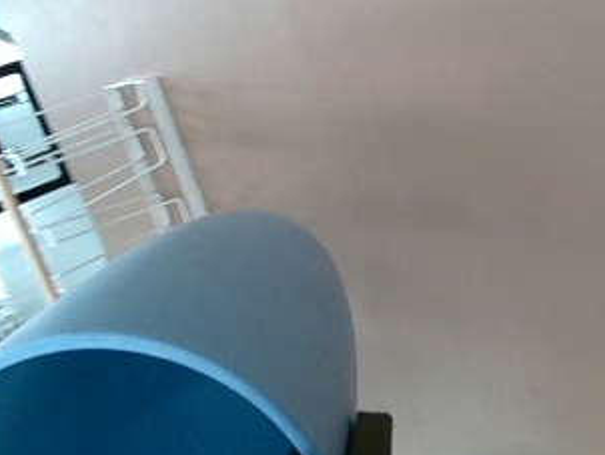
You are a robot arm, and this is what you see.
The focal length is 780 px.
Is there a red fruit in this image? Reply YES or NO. NO.
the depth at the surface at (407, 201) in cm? 56.1
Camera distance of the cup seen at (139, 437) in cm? 19.7
